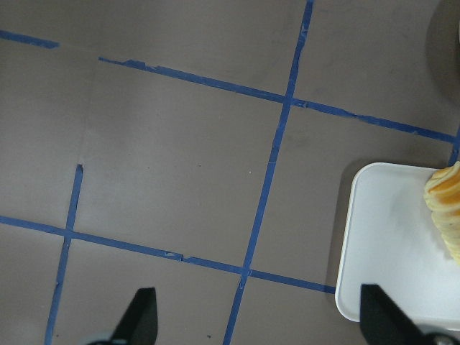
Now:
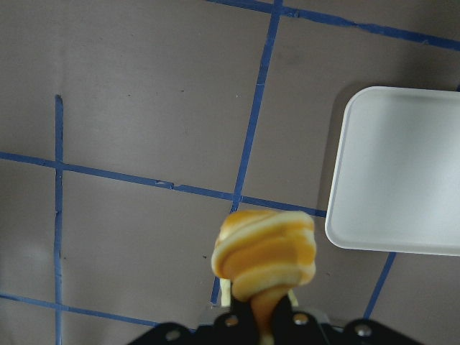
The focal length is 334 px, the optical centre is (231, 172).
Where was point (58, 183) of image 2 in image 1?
[64, 252]
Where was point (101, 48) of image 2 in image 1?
[128, 125]
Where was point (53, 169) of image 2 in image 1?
[62, 237]
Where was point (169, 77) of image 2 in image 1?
[188, 153]
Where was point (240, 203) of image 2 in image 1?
[248, 277]
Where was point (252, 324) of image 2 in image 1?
on the gripper
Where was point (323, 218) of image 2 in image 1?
[331, 294]
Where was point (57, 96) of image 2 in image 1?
[78, 166]
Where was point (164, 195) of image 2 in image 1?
[172, 267]
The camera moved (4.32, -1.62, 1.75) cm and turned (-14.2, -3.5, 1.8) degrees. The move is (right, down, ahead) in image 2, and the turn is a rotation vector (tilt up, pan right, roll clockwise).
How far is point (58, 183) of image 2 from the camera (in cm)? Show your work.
In image 1: (64, 252)
Lens distortion: small
With the camera's turn undone = (64, 252) rotated by (14.2, 3.5, -1.8) degrees = (94, 171)
Shift in x = 94 − 58 = 36 px
Pixels from centre = 94 − 231 = -137 px
Depth = (focal length × move right − pixels from centre × move ahead) / shift = (334 × 4.32 − (-137) × 1.75) / 36 = (1442.88 − (-239.75)) / 36 = 1682.63 / 36 = 46.7 cm
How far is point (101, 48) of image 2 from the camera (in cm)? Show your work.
In image 1: (128, 125)
Lens distortion: small
With the camera's turn undone = (128, 125) rotated by (14.2, 3.5, -1.8) degrees = (141, 41)
Shift in x = 141 − 101 = 40 px
Pixels from centre = 141 − 231 = -90 px
Depth = (focal length × move right − pixels from centre × move ahead) / shift = (334 × 4.32 − (-90) × 1.75) / 40 = (1442.88 − (-157.5)) / 40 = 1600.38 / 40 = 40.0 cm
